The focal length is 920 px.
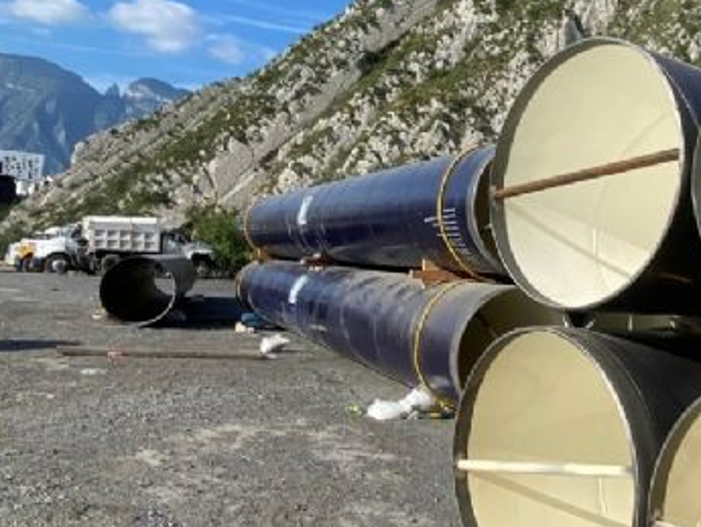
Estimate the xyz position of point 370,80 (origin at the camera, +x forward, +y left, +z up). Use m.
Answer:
(57.56, -1.53, 11.42)

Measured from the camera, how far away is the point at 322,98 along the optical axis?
64.1 meters

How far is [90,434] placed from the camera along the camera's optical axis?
879 cm

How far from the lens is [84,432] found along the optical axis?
8.86 meters

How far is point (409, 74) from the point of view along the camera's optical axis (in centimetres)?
5539

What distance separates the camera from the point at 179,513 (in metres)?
6.52

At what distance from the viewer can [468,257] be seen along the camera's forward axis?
31.0 feet

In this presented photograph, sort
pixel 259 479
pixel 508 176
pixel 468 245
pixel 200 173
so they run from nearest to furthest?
1. pixel 508 176
2. pixel 259 479
3. pixel 468 245
4. pixel 200 173

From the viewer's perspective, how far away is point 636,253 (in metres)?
5.36

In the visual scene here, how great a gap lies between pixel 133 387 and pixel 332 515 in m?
5.23

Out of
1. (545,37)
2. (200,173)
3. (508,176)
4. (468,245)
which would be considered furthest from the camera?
(200,173)

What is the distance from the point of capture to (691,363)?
460 centimetres

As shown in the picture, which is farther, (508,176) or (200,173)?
(200,173)

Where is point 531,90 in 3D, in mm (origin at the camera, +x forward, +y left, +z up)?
(5902, -1202, 1142)

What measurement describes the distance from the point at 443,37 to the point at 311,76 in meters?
13.4

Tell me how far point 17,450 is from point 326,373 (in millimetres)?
5028

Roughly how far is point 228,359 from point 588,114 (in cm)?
869

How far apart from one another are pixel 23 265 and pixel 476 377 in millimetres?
32826

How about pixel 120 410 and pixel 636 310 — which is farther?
pixel 120 410

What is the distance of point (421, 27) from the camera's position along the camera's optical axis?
60701 millimetres

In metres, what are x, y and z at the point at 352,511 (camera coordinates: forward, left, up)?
(6.57, -0.06, -1.73)

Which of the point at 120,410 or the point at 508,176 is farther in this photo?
the point at 120,410

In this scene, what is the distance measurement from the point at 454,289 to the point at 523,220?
383cm
